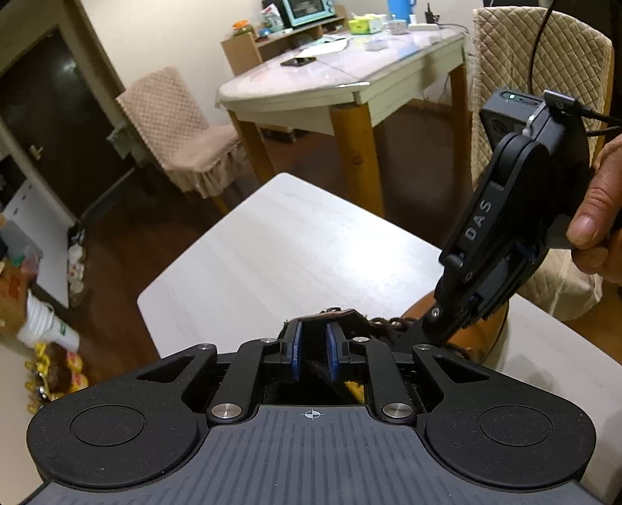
which one is more distant the surface at x=214, y=272 or the surface at x=257, y=58
Answer: The surface at x=257, y=58
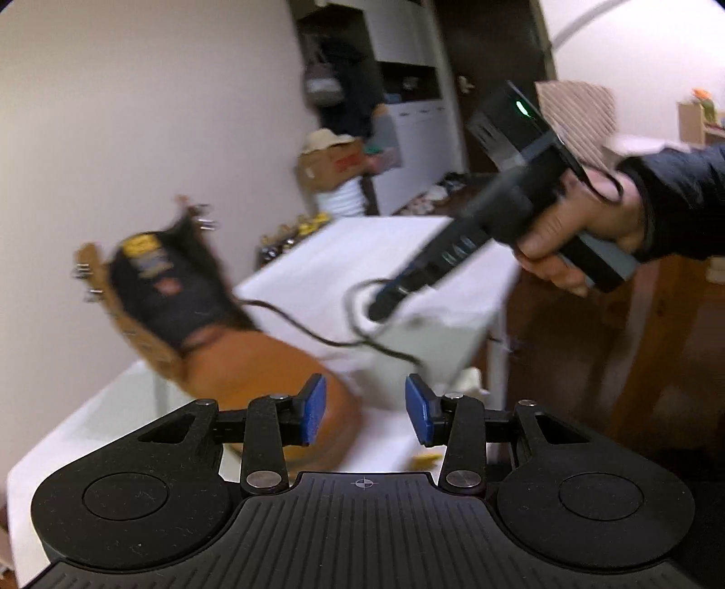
which one is more distant the surface at x=393, y=167 or the surface at x=232, y=343
Answer: The surface at x=393, y=167
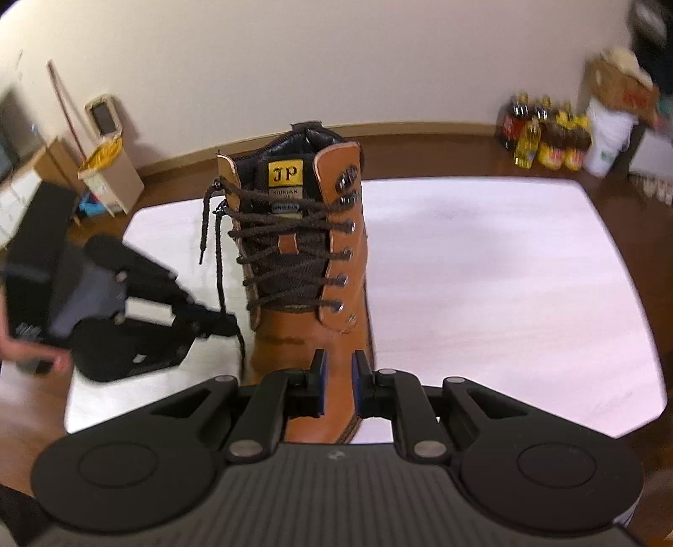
which one is more distant the surface at x=178, y=175 or the surface at x=554, y=134
Answer: The surface at x=178, y=175
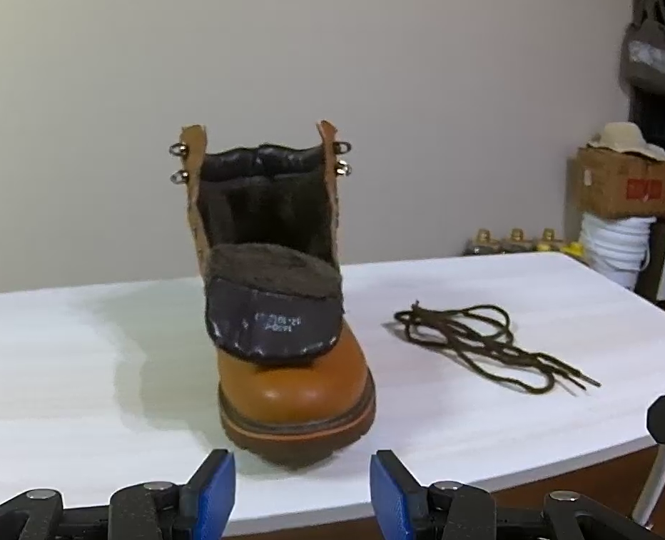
which one is more distant the surface at x=636, y=177 or the surface at x=503, y=284
Answer: The surface at x=636, y=177
